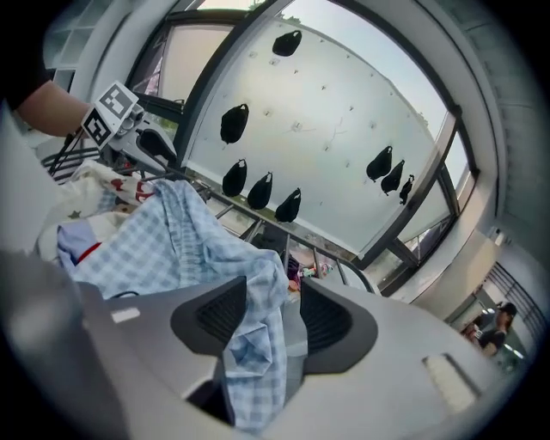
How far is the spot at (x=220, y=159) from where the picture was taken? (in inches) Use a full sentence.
Relative to the camera, the spot at (x=220, y=159) sits at a depth of 30.8in.

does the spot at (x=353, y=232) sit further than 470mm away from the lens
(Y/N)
Y

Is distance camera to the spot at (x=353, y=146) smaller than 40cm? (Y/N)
N

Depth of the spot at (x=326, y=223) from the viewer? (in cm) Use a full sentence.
Relative to the camera, the spot at (x=326, y=223) sits at a depth of 93.6cm.

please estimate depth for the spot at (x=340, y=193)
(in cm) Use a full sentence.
From the lens, the spot at (x=340, y=193) is about 83.2cm away.

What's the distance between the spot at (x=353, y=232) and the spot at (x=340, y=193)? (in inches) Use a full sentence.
The actual distance between the spot at (x=353, y=232) and the spot at (x=340, y=193) is close to 14.2in.

